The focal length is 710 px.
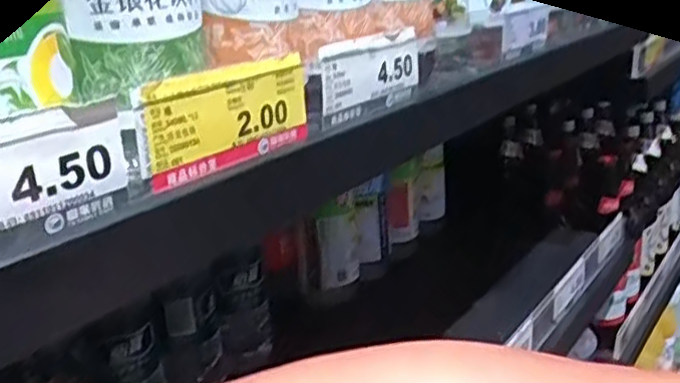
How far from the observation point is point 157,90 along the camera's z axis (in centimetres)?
25.3

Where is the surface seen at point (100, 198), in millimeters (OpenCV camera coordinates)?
(-81, 2, 240)

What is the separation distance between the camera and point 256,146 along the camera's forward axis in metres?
0.300

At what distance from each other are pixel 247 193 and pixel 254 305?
104 millimetres

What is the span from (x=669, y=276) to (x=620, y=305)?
0.245 metres

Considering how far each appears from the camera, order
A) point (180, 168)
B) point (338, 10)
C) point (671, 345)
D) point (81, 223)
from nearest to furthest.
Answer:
point (81, 223), point (180, 168), point (338, 10), point (671, 345)

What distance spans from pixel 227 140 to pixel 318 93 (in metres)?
0.067

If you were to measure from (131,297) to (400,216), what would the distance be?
0.394m

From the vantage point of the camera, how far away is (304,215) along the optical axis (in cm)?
73.6

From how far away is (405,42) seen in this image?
39.1 centimetres

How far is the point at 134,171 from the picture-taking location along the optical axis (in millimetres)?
249

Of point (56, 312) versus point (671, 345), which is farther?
point (671, 345)

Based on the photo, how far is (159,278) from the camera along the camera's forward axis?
21.79 inches

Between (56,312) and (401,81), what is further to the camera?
(56,312)

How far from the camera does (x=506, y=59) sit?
513 mm

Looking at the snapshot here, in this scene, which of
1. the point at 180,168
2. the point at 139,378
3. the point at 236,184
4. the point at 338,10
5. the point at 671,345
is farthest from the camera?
the point at 671,345

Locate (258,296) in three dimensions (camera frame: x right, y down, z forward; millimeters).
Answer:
(-74, 95, 645)

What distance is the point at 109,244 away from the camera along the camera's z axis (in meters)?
0.521

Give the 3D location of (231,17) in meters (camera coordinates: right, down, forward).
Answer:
(-0.046, -0.073, 0.298)

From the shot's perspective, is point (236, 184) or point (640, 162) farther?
point (640, 162)

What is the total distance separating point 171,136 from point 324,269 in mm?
505

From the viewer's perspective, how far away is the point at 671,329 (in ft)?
4.361

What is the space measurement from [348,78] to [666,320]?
1166 mm
